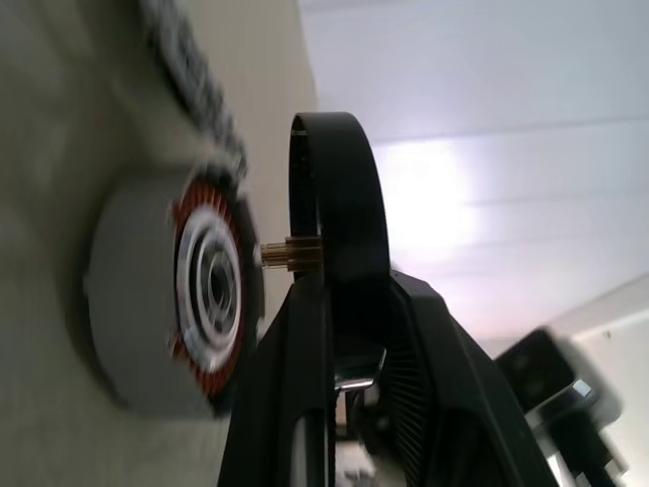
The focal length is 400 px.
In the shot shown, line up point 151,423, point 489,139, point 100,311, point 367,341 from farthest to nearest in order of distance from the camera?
point 489,139, point 151,423, point 100,311, point 367,341

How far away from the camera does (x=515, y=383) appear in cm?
20.1

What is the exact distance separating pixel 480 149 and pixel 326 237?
2.843ft

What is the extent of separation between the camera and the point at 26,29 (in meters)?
0.102

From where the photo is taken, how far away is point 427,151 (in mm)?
863

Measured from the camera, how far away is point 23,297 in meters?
0.095

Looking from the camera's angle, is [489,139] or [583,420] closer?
[583,420]

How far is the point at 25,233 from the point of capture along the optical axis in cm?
9.8

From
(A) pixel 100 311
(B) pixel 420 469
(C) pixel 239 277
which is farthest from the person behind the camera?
(C) pixel 239 277

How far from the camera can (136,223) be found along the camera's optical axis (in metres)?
0.120

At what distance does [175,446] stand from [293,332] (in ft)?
0.409

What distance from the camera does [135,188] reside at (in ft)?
0.427

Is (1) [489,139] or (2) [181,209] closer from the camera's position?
(2) [181,209]

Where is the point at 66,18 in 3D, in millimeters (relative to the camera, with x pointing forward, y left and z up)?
(115, 74, 66)

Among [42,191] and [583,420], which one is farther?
[583,420]

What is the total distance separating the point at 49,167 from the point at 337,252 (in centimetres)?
8.3

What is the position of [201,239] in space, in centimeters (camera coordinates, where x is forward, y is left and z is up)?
(14.7, 4.4, 0.2)

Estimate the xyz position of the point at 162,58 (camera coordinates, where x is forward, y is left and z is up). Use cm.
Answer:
(15.3, 6.1, 7.2)

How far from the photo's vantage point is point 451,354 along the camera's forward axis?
6.6 centimetres

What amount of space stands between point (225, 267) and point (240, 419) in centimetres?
11.3

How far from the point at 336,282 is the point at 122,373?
0.076 m

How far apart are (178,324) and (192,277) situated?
0.022 metres

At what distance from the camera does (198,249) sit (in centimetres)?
14.3
